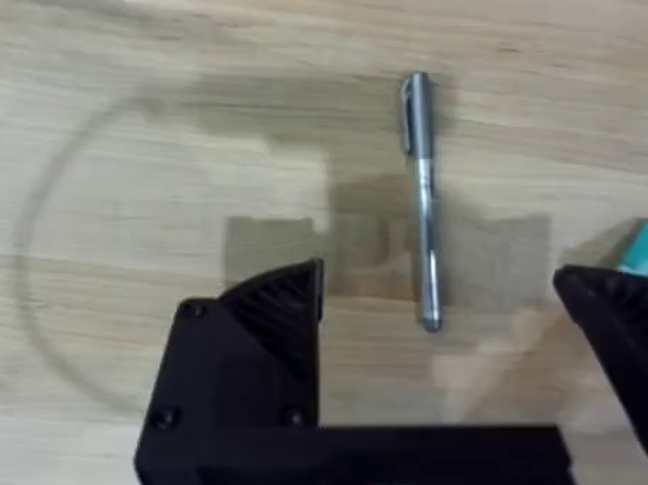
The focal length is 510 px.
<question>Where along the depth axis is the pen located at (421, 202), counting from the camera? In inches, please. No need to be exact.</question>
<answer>11 inches</answer>
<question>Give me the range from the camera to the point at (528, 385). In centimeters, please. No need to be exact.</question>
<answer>31 centimeters</answer>
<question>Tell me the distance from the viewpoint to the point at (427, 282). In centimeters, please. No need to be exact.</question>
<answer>29 centimeters</answer>
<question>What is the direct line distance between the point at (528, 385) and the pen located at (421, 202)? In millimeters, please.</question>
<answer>131 millimeters</answer>
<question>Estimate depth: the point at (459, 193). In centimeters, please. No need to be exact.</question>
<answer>30 centimeters</answer>
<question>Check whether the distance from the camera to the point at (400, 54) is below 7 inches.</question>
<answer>Nope</answer>
